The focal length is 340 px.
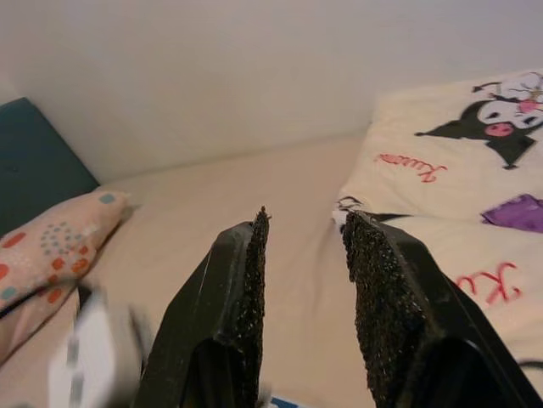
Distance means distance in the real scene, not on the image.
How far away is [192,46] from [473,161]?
0.732 m

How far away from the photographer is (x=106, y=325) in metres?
0.140

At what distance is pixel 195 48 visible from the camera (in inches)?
36.22

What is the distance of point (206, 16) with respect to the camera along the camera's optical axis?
85.8cm

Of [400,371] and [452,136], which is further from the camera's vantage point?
[452,136]

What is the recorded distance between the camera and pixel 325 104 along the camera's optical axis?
0.901 m

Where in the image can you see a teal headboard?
(33,150)

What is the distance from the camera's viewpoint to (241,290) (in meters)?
0.068

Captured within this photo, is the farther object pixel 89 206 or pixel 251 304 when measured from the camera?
pixel 89 206

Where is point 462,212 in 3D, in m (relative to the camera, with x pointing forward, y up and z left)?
(0.511, -0.016, -0.284)

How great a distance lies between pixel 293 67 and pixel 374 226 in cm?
85.5

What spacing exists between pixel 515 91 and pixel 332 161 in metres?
0.386

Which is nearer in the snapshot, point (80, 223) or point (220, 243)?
point (220, 243)

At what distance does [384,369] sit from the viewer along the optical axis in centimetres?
7.2

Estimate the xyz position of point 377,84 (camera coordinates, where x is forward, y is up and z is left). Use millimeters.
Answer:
(838, 284, -258)

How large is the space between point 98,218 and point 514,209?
95.4 centimetres

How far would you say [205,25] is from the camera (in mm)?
871

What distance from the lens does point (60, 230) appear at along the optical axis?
0.912 meters

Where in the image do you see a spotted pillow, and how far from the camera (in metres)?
[47,247], 0.877 metres
